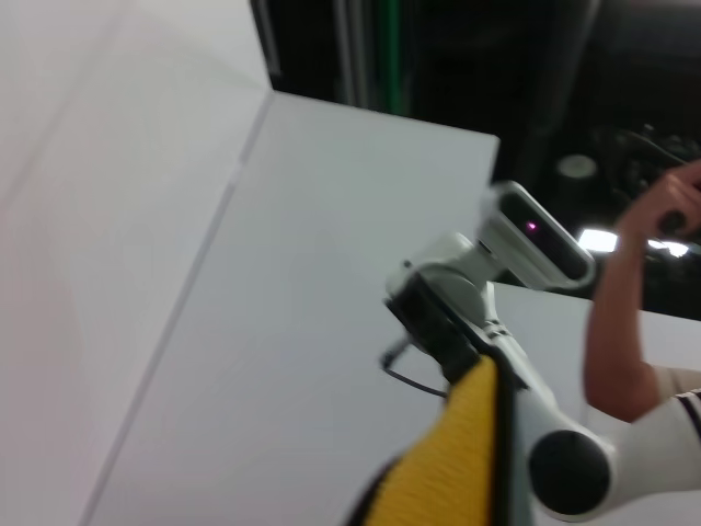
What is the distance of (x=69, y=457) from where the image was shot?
74.9 centimetres

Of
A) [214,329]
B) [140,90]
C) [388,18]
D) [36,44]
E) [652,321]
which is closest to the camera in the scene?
[36,44]

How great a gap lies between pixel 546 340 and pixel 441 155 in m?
0.709

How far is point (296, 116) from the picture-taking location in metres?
1.111

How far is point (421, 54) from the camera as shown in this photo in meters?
3.123

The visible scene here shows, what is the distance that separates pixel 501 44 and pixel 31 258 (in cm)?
272.9

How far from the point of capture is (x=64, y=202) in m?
0.657

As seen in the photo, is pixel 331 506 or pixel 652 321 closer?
pixel 331 506

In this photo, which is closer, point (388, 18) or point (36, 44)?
point (36, 44)

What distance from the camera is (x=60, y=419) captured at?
0.719 metres

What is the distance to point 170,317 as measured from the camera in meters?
0.929

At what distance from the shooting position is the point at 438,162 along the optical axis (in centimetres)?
106.6

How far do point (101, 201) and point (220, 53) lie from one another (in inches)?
12.77

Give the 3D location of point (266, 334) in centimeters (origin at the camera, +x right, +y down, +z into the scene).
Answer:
(-10.7, 9.6, 92.9)

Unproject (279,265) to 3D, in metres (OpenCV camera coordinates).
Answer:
(-0.094, 0.000, 0.981)

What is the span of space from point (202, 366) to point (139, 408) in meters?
0.094

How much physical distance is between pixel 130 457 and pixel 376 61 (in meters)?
2.255

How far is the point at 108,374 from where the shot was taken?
79.8 centimetres

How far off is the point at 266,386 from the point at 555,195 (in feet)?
12.563

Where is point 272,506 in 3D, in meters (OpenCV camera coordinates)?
(-0.087, 0.295, 0.822)

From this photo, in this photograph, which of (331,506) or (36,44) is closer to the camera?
(36,44)

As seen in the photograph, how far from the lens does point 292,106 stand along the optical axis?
1121mm

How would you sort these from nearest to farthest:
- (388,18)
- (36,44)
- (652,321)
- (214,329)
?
(36,44)
(214,329)
(652,321)
(388,18)
